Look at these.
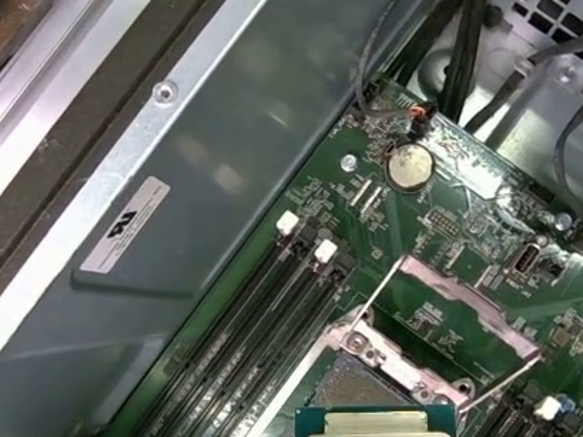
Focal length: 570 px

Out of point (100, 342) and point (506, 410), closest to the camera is point (100, 342).
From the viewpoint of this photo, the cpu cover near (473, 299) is 24.2 centimetres away.
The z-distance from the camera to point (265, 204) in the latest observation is 25.9 centimetres.
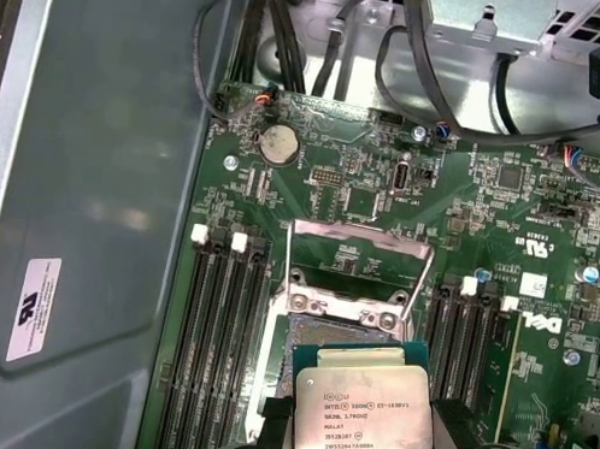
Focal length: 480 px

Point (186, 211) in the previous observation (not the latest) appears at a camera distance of 18.4 centimetres.
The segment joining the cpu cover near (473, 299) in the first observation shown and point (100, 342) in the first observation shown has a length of 15.3 centimetres.
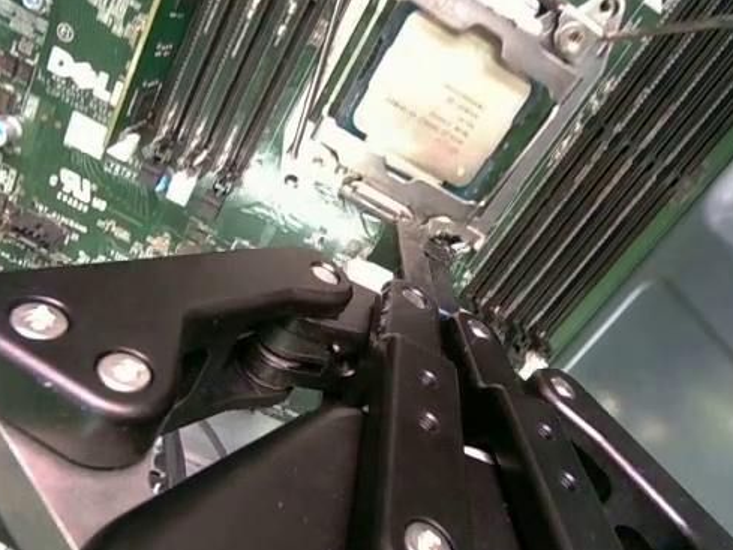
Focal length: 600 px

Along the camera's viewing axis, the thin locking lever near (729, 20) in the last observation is 12.7 centimetres out.
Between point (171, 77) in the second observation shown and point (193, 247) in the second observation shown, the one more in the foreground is point (171, 77) in the second observation shown.
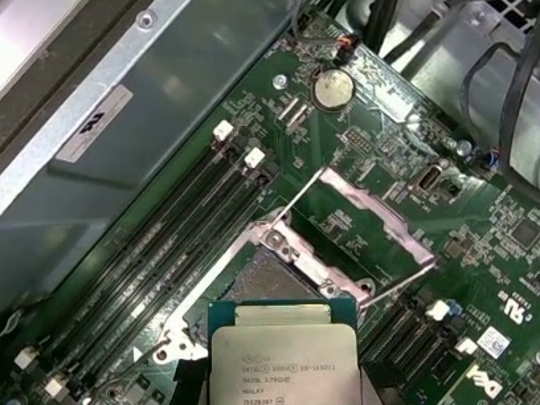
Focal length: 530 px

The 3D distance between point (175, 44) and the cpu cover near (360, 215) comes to 14.4 centimetres.
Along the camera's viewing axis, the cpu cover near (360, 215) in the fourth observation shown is 27.1 centimetres out.
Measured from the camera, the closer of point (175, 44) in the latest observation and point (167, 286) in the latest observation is point (175, 44) in the latest observation.
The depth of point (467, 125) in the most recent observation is 27.4 centimetres.
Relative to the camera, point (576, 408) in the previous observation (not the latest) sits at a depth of 11.4 centimetres.
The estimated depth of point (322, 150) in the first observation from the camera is 26.5 centimetres.
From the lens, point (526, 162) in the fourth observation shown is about 28.6 centimetres away.
